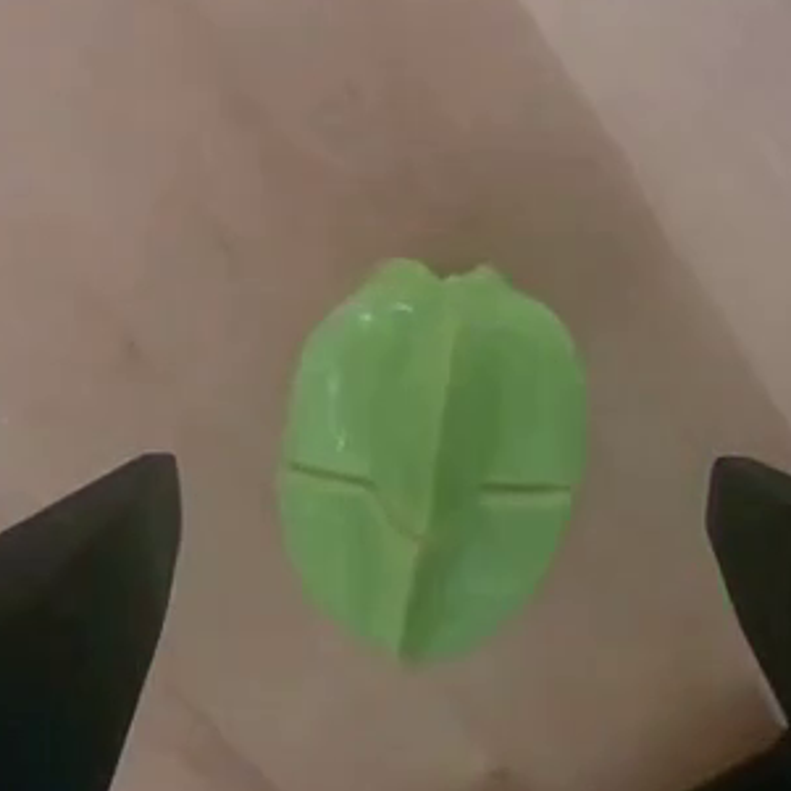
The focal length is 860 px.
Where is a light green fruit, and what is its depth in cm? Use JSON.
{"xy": [432, 458], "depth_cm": 13.0}
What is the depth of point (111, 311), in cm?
16.3
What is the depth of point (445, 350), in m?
0.128
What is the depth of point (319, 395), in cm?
13.5
